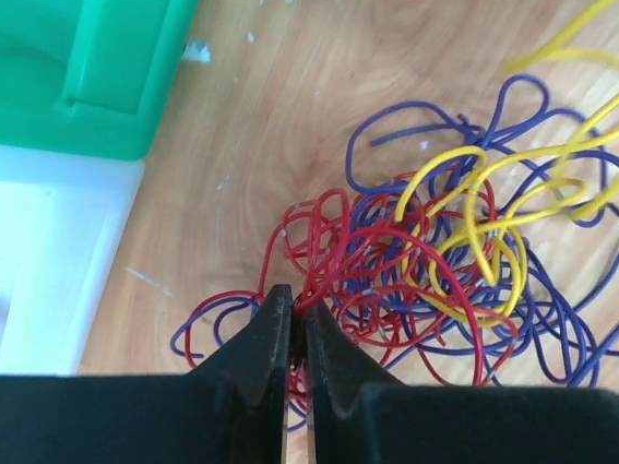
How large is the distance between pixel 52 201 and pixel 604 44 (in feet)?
0.580

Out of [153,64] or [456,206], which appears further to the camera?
[456,206]

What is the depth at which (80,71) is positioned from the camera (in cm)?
12.4

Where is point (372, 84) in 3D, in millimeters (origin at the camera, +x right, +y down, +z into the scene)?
(21, -50, 162)

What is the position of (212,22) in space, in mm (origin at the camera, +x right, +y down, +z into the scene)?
(-33, -71, 161)

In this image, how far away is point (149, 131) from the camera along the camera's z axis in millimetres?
145

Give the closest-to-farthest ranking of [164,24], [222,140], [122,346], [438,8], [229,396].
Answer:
[229,396], [164,24], [438,8], [222,140], [122,346]

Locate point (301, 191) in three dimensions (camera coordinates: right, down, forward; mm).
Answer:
(-3, -15, 177)

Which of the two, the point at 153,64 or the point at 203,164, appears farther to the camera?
the point at 203,164

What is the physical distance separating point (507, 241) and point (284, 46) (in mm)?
102

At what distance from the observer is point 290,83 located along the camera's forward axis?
0.540ft

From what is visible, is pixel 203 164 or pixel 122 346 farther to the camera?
pixel 122 346

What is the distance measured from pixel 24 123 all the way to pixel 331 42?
96 millimetres

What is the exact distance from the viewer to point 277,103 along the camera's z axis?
0.549 feet

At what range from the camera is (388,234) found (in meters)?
0.148

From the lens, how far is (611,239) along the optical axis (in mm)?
170

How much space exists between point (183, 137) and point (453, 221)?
0.103m

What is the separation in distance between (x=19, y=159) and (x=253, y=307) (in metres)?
0.102

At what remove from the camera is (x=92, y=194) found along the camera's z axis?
0.144 metres

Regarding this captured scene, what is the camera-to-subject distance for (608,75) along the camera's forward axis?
6.01 inches

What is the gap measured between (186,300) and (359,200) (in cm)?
8.8

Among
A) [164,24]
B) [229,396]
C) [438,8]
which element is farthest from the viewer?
[438,8]

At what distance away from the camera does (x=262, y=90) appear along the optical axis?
16.6cm
